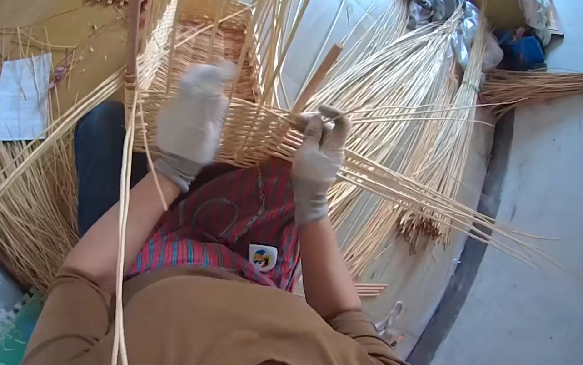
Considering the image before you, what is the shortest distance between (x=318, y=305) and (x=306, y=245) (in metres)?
0.108

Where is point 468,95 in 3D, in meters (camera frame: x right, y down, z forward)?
(1.029, -0.466, 1.316)

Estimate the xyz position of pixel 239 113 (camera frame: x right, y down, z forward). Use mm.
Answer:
(-86, -116, 453)

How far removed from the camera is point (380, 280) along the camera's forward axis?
115.8 centimetres

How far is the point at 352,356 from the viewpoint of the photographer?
0.784ft

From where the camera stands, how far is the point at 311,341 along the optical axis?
0.769 feet

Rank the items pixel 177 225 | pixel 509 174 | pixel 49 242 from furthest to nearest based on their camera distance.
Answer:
1. pixel 509 174
2. pixel 49 242
3. pixel 177 225

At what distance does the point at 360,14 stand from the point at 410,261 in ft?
3.875

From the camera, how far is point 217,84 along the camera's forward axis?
1.038 ft

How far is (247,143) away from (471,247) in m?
1.478

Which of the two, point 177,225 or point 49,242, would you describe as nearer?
point 177,225

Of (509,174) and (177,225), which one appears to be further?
(509,174)

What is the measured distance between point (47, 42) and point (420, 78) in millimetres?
1601

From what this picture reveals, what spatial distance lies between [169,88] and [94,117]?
157mm

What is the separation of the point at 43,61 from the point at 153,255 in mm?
798

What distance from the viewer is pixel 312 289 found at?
16.78 inches

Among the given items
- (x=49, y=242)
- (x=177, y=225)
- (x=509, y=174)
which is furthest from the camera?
(x=509, y=174)

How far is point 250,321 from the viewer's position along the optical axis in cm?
23.2

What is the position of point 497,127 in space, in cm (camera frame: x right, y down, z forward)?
(141.7, -33.4, 149.5)

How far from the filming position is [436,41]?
1261 millimetres

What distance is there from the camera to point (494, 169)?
1454 mm

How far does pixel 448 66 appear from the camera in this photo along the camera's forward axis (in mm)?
1328
